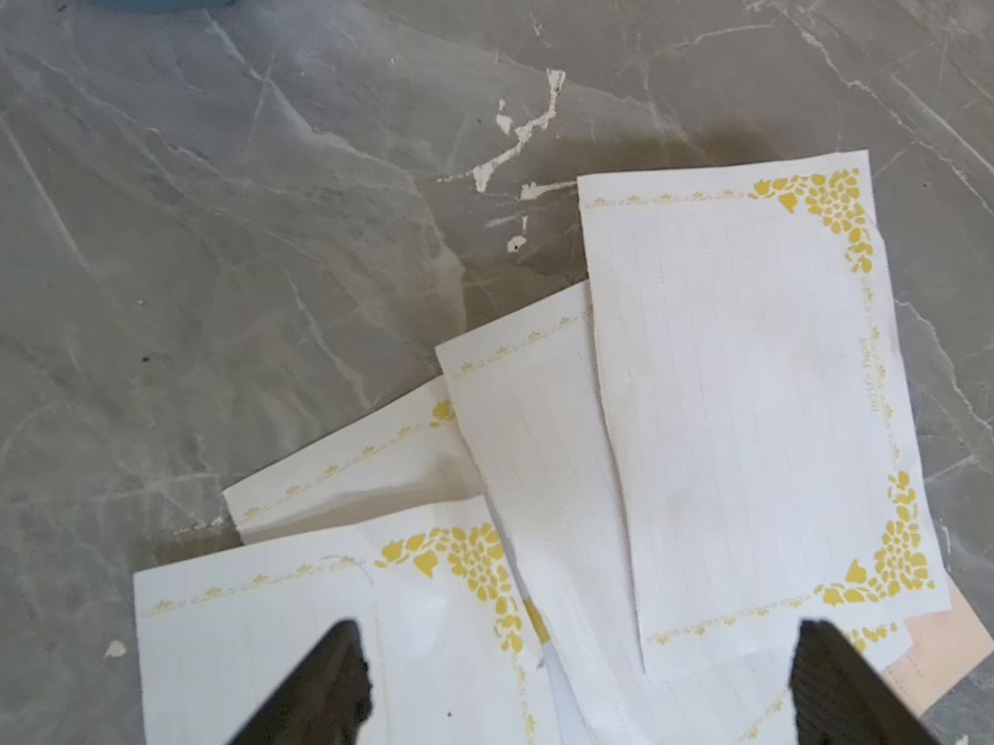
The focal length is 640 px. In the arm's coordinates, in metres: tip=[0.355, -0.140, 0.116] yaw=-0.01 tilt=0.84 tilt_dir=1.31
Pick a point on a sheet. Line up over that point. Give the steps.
Sheet: at (392, 462)
Where the gripper would land: (486, 596)
Gap right in the image ≈ -0.028 m
Gap up in the image ≈ 0.036 m
Image right, in the arm's axes = (cos(yaw), sin(yaw)) = (cos(-0.01), sin(-0.01)) = (1.000, -0.010)
Image up, in the arm's axes = (-sin(yaw), cos(yaw)) = (0.010, 1.000)
Move = gap right * image right + gap up * image up = -0.028 * (1.000, -0.010) + 0.036 * (0.010, 1.000) = (-0.028, 0.036) m
New position = tip + move = (0.355, -0.140) + (-0.028, 0.036) = (0.327, -0.104) m
Distance to move = sqrt((-0.028)^2 + 0.036^2) = 0.046 m
Lined up already (within 0.02 m)? 0.046 >= 0.02, so no
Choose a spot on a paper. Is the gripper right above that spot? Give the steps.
Paper: at (754, 394)
Where the gripper would land: (486, 596)
Gap right in the image ≈ 0.085 m
Gap up in the image ≈ 0.056 m
Image right, in the arm's axes = (cos(yaw), sin(yaw)) = (cos(-0.01), sin(-0.01)) = (1.000, -0.010)
Image up, in the arm's axes = (-sin(yaw), cos(yaw)) = (0.010, 1.000)
Move = gap right * image right + gap up * image up = 0.085 * (1.000, -0.010) + 0.056 * (0.010, 1.000) = (0.086, 0.055) m
New position = tip + move = (0.355, -0.140) + (0.086, 0.055) = (0.441, -0.085) m
Distance to move = sqrt(0.086^2 + 0.055^2) = 0.102 m
Lined up (within 0.02 m)? 0.102 >= 0.02, so no
